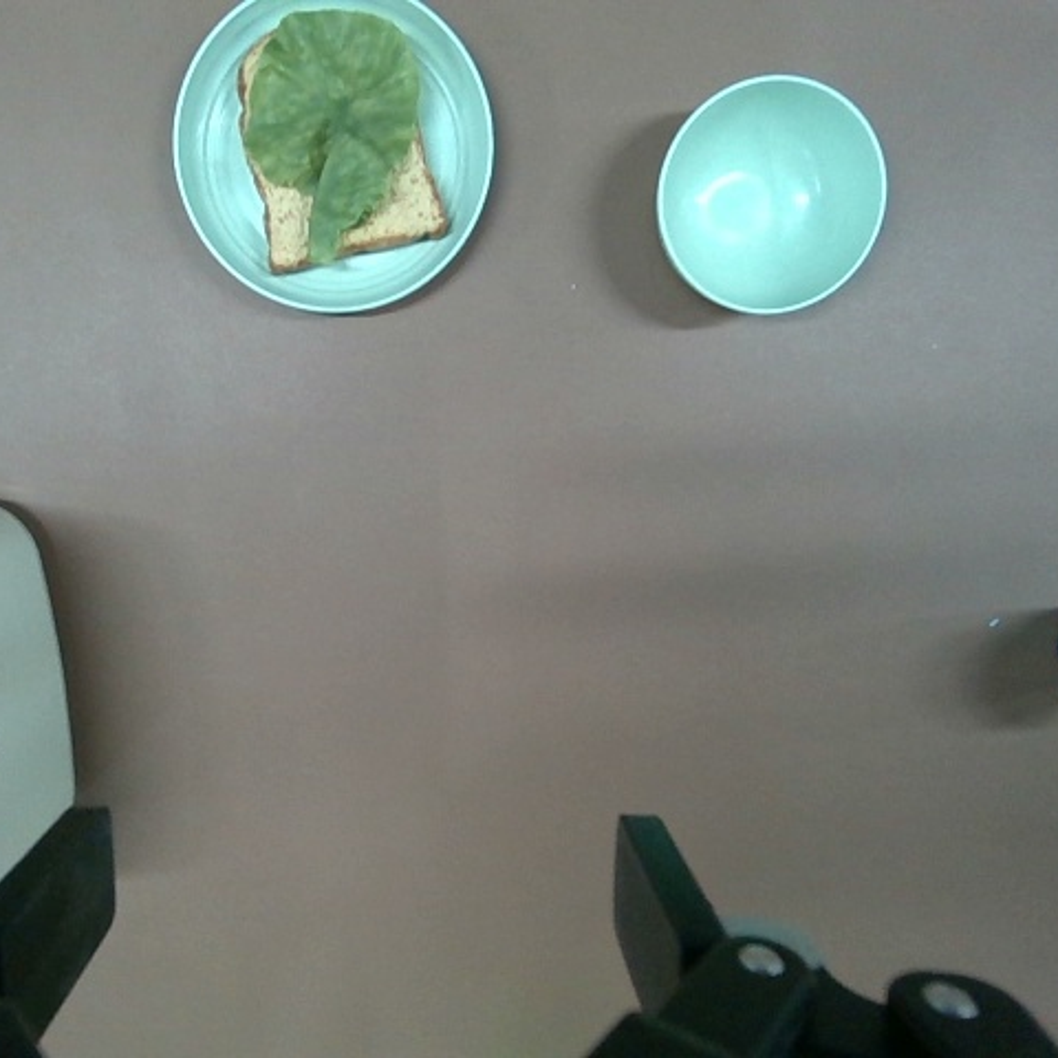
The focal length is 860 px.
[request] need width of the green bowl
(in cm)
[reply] The green bowl is roughly 13.3 centimetres across.
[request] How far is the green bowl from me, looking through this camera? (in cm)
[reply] The camera sees the green bowl at a depth of 54.1 centimetres.
